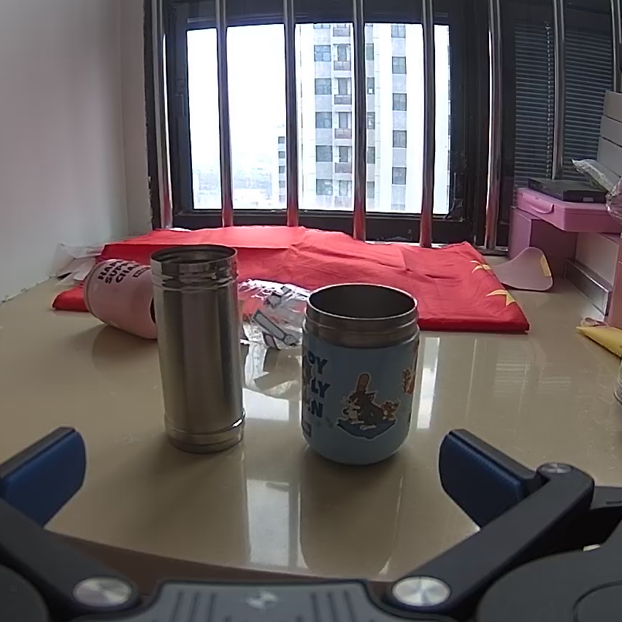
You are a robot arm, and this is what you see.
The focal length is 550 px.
length the blue cartoon cup please
Answer:
13.5 cm
would the blue cartoon cup be more than 4.3 cm across
Reply YES or NO.
Answer:
YES
The blue cartoon cup — depth?
Answer:
34.2 cm
